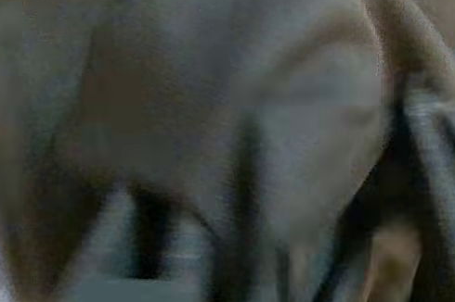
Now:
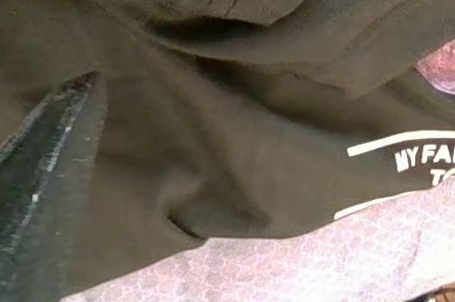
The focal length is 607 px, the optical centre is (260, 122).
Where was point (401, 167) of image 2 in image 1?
out of view
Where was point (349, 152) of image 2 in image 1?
out of view
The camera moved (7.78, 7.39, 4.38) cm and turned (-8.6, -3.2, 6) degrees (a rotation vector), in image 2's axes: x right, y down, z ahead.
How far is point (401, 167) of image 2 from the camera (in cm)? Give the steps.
In image 1: out of view, so can't triangulate
Depth by eye ≈ 20.9 cm
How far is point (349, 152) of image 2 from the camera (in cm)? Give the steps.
In image 1: out of view, so can't triangulate
Depth by eye ≈ 19.5 cm
